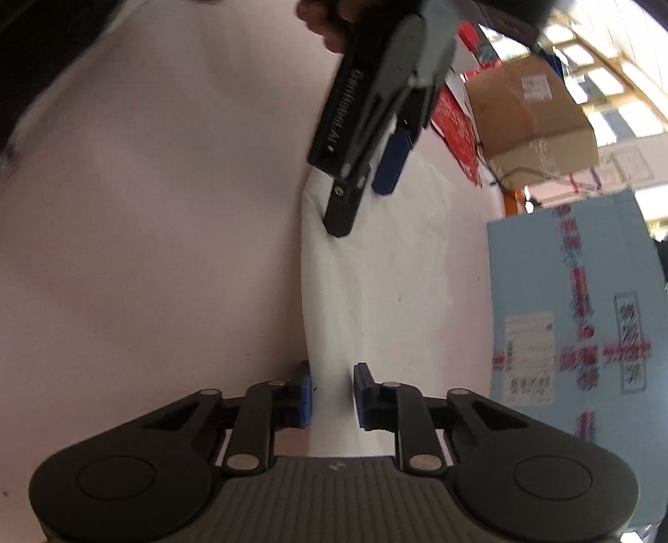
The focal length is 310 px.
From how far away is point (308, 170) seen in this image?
20.5 centimetres

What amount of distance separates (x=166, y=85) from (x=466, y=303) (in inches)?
14.50

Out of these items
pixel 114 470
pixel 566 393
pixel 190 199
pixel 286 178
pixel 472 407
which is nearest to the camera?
pixel 114 470

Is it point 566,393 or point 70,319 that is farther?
point 566,393

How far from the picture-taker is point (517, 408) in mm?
343

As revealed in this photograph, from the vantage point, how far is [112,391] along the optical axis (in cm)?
10.3

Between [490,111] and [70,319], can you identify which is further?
[490,111]

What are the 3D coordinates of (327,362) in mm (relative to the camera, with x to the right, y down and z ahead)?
(-4, 37, 172)

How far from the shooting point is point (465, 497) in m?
0.045

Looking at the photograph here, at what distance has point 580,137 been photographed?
1.453 feet

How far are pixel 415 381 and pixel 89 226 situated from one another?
256 mm

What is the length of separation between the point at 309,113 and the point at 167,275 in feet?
0.553

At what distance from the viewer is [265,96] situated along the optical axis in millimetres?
187

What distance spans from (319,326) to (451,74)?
74.9 centimetres

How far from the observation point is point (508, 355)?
0.384 m

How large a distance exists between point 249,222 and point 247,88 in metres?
0.104

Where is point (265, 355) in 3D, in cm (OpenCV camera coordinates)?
(-3.7, 3.1, 16.2)

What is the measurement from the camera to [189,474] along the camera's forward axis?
4.9 cm

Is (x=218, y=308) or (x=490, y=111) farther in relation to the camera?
(x=490, y=111)

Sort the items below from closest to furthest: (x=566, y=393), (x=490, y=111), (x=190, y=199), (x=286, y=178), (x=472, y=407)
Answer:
(x=472, y=407) → (x=190, y=199) → (x=286, y=178) → (x=566, y=393) → (x=490, y=111)

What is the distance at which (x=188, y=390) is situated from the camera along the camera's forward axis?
0.423 ft

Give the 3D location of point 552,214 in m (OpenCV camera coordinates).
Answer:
(0.344, -0.129, 0.397)

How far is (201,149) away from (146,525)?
0.171m
